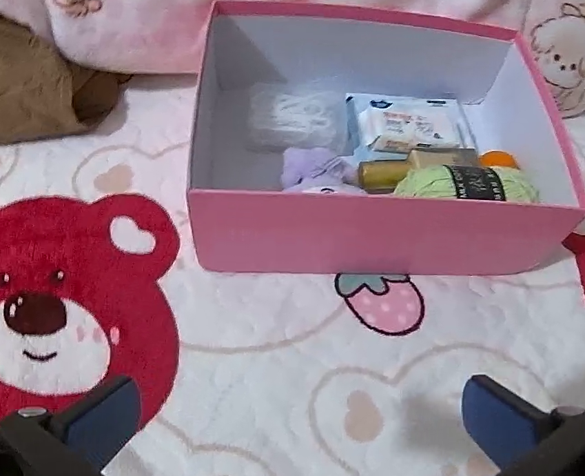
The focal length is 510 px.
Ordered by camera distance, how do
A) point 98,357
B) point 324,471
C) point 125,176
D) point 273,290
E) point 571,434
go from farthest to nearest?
point 125,176, point 273,290, point 98,357, point 324,471, point 571,434

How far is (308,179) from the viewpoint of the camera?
40.8 cm

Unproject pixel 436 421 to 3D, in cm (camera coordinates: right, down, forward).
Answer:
(10.4, 13.1, 34.3)

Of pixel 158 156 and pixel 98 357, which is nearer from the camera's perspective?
pixel 98 357

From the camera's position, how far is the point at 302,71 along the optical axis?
0.475 metres

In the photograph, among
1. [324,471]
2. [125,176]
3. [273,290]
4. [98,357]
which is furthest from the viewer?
[125,176]

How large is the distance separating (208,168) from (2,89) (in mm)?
210

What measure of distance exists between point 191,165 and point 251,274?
4.56 inches

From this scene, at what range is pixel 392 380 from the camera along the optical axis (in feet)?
1.181

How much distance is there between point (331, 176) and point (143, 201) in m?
0.158

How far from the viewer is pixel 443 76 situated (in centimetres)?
47.8

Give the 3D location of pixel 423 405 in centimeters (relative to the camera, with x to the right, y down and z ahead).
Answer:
(9.5, 12.0, 35.0)

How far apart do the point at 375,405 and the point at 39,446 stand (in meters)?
0.303

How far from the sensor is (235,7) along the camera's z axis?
0.408 meters

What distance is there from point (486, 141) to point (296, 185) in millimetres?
216

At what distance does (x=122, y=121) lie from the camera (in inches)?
18.32

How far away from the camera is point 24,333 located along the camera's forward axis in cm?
35.2

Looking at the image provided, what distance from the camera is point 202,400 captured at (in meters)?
0.342

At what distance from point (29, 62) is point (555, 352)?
1.691 ft

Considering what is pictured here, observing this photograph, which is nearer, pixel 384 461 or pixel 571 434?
pixel 571 434

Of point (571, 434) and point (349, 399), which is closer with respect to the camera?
point (571, 434)

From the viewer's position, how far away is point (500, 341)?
0.379 m

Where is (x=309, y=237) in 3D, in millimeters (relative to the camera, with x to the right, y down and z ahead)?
(11, 0, 351)
